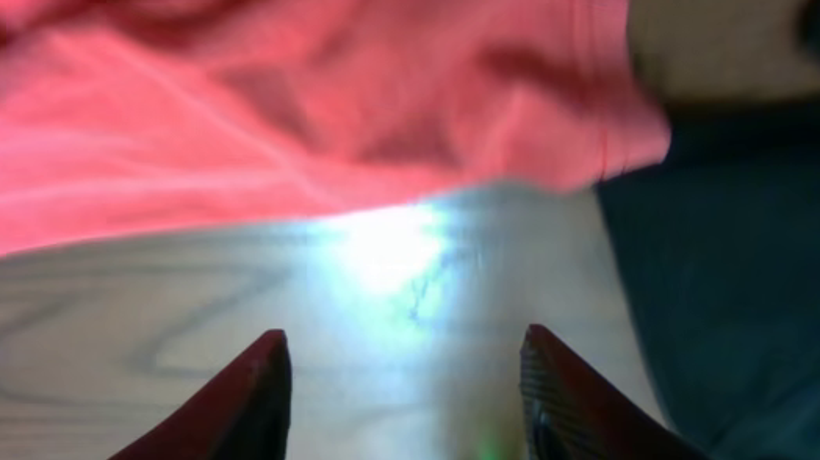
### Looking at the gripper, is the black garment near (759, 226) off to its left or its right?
right

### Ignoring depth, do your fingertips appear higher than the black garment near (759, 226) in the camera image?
no

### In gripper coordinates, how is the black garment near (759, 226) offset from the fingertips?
right: 13.5 centimeters, down: 2.3 centimeters, forward: 9.6 centimeters

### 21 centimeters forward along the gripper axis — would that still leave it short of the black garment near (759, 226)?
no

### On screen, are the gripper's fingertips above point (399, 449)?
yes

